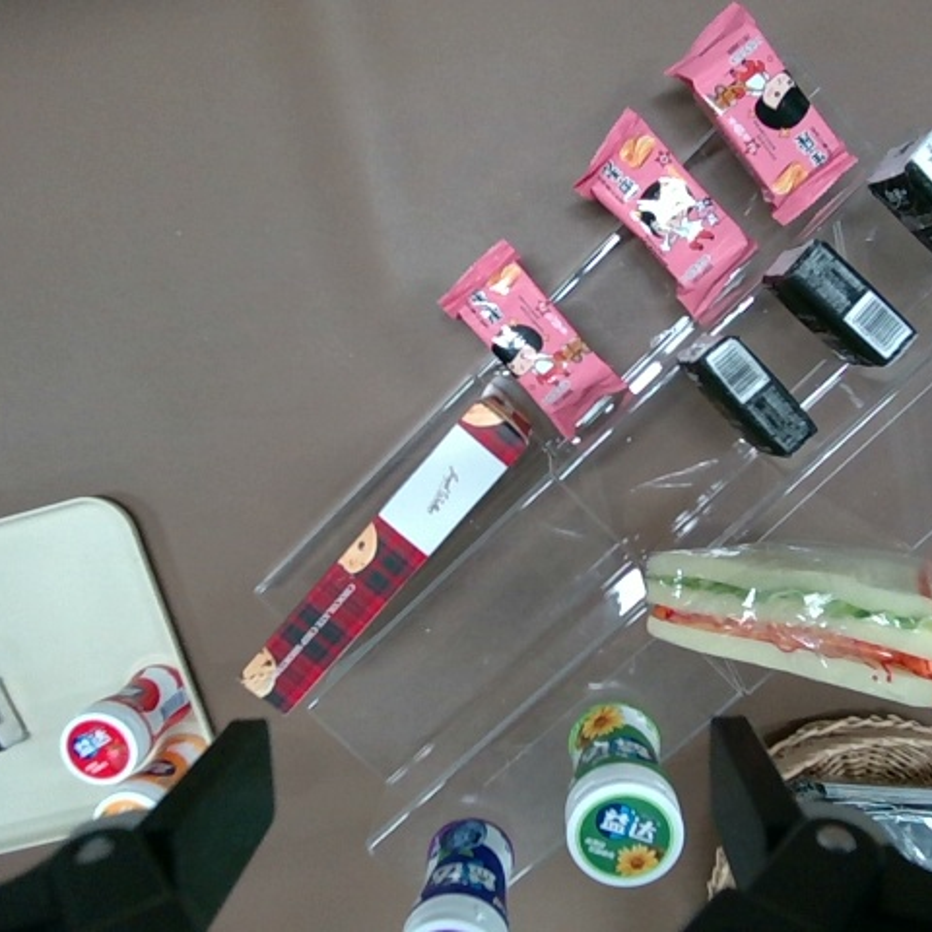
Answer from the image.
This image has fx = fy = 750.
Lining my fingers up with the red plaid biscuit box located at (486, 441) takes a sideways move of 2.6 cm left.
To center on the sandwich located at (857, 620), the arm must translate right.
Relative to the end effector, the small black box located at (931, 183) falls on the right.
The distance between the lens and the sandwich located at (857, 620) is 31.8 cm.
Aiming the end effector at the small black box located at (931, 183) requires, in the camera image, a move up.
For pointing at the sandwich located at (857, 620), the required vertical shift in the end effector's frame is down.
